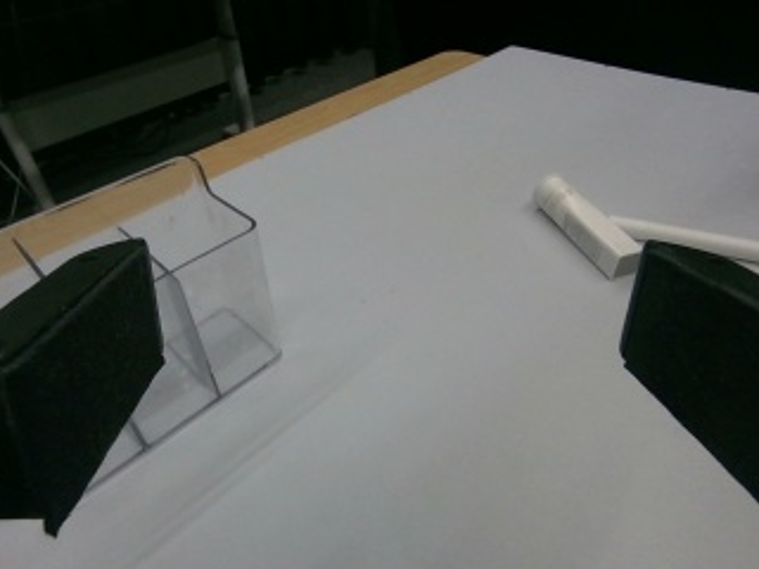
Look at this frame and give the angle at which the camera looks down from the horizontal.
41°.
